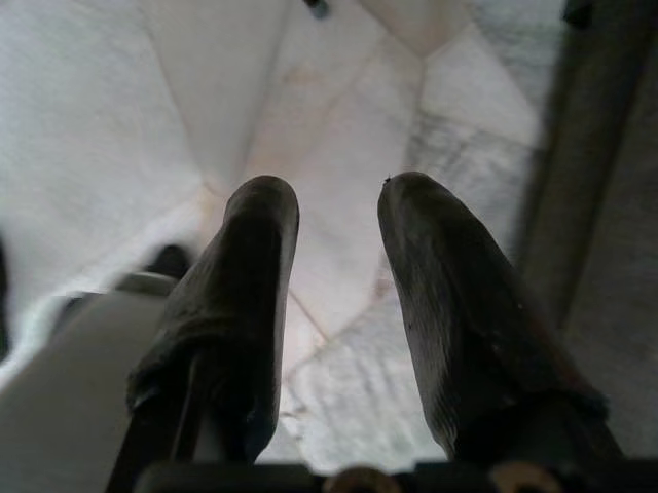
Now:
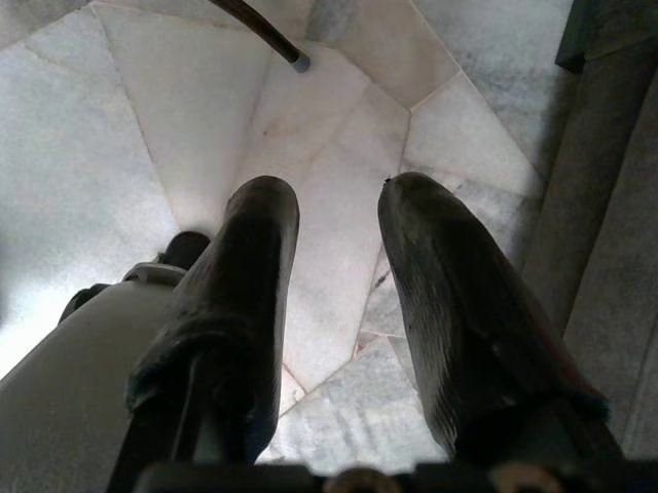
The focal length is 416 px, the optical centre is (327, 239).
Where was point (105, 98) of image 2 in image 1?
[128, 39]
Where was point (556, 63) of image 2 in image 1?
[563, 17]
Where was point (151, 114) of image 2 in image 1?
[174, 56]
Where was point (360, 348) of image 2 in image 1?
[380, 295]
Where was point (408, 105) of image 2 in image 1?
[423, 55]
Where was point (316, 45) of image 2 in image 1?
out of view
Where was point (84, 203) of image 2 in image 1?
[106, 144]
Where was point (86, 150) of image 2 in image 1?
[109, 91]
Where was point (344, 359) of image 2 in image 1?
[365, 307]
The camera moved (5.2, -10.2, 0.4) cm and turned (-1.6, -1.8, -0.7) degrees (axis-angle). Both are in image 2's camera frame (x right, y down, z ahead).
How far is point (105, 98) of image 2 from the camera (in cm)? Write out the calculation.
In image 1: (128, 39)
Lens distortion: small
With the camera's turn undone = (128, 39) rotated by (1.6, 1.8, 0.7) degrees = (144, 25)
Shift in y = 25 − 98 = -73 px
Pixels from centre = 25 − 239 = -214 px
Depth = (focal length × move down − pixels from centre × move ahead) / shift = (416 × (-10.2) − (-214) × 0.4) / (-73) = (-4243.2 − (-85.6)) / (-73) = -4157.6 / (-73) = 57.0 cm
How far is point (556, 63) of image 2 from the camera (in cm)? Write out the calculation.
In image 1: (563, 17)
Lens distortion: small
With the camera's turn undone = (563, 17) rotated by (1.6, 1.8, 0.7) degrees = (587, 1)
Shift in y = 1 − 63 = -62 px
Pixels from centre = 1 − 239 = -238 px
Depth = (focal length × move down − pixels from centre × move ahead) / shift = (416 × (-10.2) − (-238) × 0.4) / (-62) = (-4243.2 − (-95.2)) / (-62) = -4148 / (-62) = 66.9 cm
